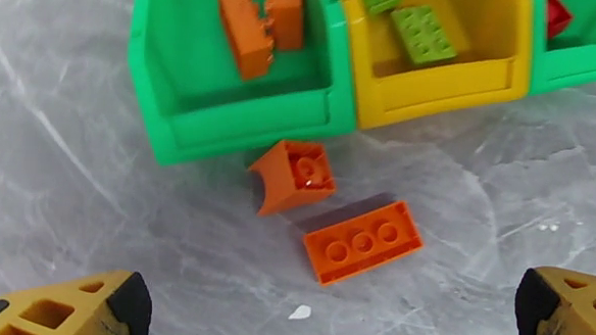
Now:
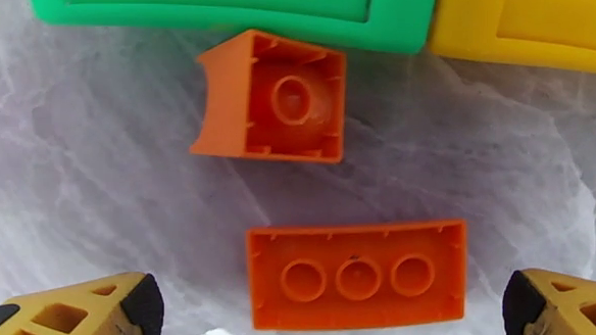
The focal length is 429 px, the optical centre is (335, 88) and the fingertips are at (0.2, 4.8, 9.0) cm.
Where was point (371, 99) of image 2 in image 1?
[340, 165]
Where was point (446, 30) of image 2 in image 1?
[363, 117]
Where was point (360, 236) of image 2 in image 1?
[357, 222]
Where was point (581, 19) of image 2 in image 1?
[421, 90]
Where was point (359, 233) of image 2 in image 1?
[356, 220]
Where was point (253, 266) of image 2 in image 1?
[311, 253]
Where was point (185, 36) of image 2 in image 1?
[235, 160]
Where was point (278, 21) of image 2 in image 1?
[288, 135]
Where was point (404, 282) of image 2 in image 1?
[386, 238]
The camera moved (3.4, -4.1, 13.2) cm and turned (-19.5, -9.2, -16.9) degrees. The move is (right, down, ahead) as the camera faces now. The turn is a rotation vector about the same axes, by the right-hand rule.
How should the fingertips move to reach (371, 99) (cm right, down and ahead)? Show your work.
Same point in image 1: (340, 165)
Lens distortion: small
Corrected for the turn = (340, 165) rotated by (19.5, 9.2, 16.9) degrees = (408, 28)
Disparity in y = 28 - 99 = -71 px
Pixels from centre = 28 - 88 = -60 px
Depth = (focal length · move down - pixels from centre · move ahead) / disparity = (429 · (-4.1) - (-60) · 13.2) / (-71) = (-1758.9 - (-792)) / (-71) = -966.9 / (-71) = 13.6 cm
Right of the camera = (x - centre x) · depth / focal length = (371 - 335) · 13.6 / 429 = 1.1 cm
Down from the camera = (y - centre y) · depth / focal length = (99 - 88) · 13.6 / 429 = 0.3 cm
From the fingertips = (right, down, depth) - fingertips = (1.1, 0.3, 13.6) - (0.2, 4.8, 9.0) = (0.9, -4.5, 4.6) cm
Between the fingers? no
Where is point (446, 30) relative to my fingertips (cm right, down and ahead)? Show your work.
Same point in image 1: (363, 117)
Lens distortion: too large to triangulate
Depth ≈ 10.1 cm
Right of the camera = (x - centre x) · depth / focal length = (446 - 335) · 10.1 / 429 = 2.6 cm
Down from the camera = (y - centre y) · depth / focal length = (30 - 88) · 10.1 / 429 = -1.4 cm
From the fingertips = (right, down, depth) - fingertips = (2.6, -1.4, 10.1) - (0.2, 4.8, 9.0) = (2.4, -6.2, 1.1) cm
Between the fingers? no
